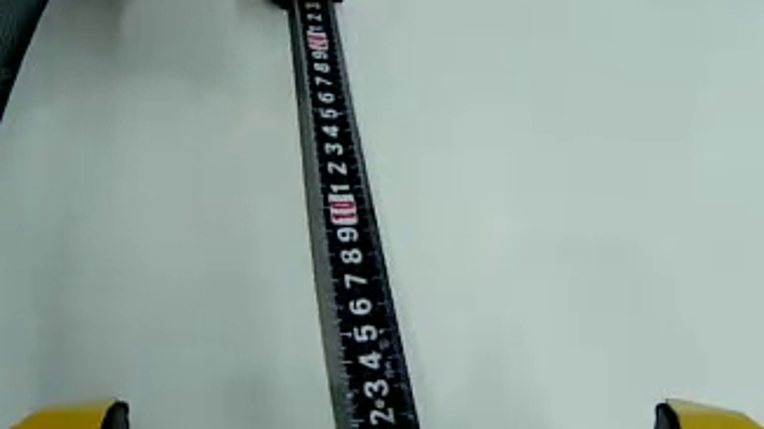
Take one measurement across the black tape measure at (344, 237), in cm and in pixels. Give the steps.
Real size ≈ 2.3 cm
Opposite edges: (315, 244), (375, 231)
Size in pixels = √((375 − 315)² + (244 − 231)²) = 61 px
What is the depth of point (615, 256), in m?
0.195
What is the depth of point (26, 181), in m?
0.211
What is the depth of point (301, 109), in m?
0.228
